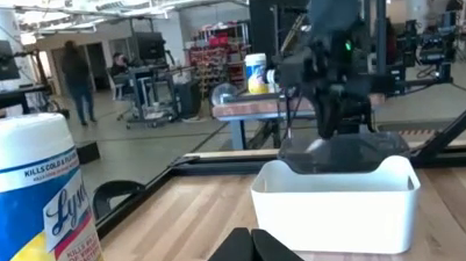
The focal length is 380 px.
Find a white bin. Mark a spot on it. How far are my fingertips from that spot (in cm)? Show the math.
Where the fingertips would meet: pixel (256, 250), depth ≈ 11.0 cm
White bin: pixel (325, 211), depth ≈ 42.9 cm
Forward = object depth - fingertip depth = 42.9 - 11.0 = 31.9 cm
Right of the fingertips ≈ 10.9 cm
Down from the fingertips ≈ 1.2 cm
Total distance = √(forward² + right² + down²) = √(31.9² + 10.9² + 1.2²) = 33.7 cm
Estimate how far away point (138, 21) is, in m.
4.69
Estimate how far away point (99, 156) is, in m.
4.10
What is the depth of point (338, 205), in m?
0.42
